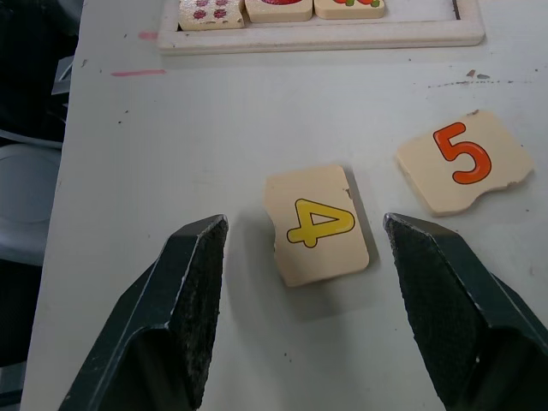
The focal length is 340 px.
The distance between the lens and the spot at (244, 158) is 0.118 m.
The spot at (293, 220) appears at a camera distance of 0.107 m.
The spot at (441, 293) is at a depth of 0.072 m.
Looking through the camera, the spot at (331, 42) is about 0.131 m away.
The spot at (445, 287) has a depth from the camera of 0.070 m.
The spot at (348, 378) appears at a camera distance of 0.090 m.
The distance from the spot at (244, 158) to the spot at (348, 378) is 0.076 m.
